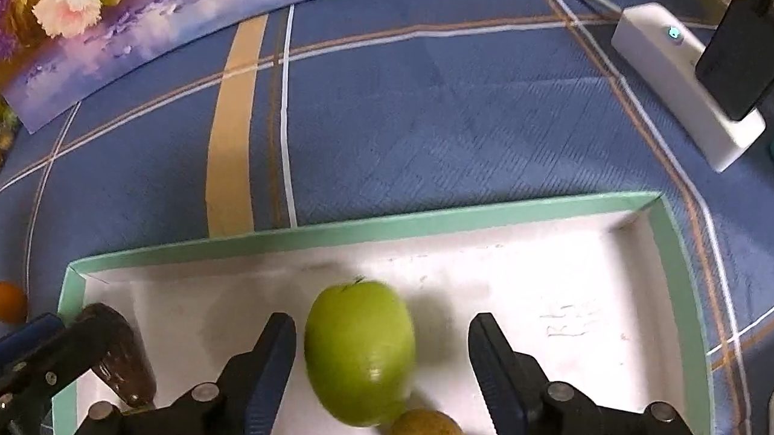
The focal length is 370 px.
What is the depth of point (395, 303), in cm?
12.1
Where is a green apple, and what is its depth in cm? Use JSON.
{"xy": [358, 332], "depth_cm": 11.0}
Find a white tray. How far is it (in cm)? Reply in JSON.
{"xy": [573, 278], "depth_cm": 14.0}
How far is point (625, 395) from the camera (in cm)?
11.6
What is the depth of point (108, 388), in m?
0.147
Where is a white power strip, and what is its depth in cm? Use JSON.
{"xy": [651, 38], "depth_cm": 15.8}
